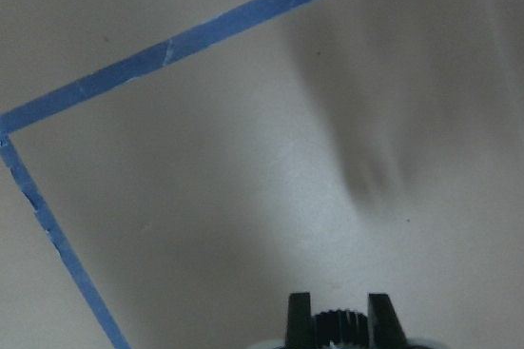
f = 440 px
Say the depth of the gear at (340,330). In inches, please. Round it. The camera is 6 in from the gear at (340,330).
